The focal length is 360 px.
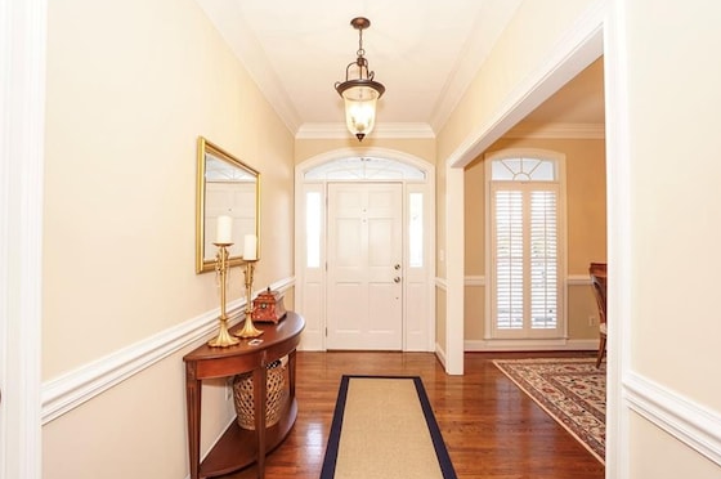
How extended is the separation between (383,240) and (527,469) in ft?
9.26

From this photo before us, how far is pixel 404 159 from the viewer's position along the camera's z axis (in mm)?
4414

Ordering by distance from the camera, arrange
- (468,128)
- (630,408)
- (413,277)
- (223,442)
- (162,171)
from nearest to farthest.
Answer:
1. (630,408)
2. (162,171)
3. (223,442)
4. (468,128)
5. (413,277)

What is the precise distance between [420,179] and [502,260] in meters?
1.44

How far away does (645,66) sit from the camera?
1.02 metres

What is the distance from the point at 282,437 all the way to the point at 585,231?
417cm

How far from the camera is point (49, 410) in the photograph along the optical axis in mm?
1062

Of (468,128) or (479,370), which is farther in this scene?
(479,370)

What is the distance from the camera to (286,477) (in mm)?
2063

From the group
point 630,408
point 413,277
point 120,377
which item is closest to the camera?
point 630,408

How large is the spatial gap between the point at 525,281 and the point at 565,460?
2534 millimetres

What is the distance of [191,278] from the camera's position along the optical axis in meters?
1.89

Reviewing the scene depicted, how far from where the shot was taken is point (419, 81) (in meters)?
3.15

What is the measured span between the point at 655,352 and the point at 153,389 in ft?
6.07

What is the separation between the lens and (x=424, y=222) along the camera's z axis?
446 cm

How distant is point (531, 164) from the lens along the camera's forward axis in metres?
4.54

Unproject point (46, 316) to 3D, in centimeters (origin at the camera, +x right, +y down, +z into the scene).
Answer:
(-90, 22, 106)

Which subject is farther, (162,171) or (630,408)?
(162,171)

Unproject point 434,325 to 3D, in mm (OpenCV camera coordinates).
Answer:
(920, 1056, 4437)

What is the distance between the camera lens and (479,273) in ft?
14.8

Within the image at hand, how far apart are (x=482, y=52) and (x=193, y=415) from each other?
2754mm

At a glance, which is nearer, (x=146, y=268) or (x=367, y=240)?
(x=146, y=268)

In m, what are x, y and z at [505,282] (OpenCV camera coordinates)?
(1.81, 0.54, 4.47)
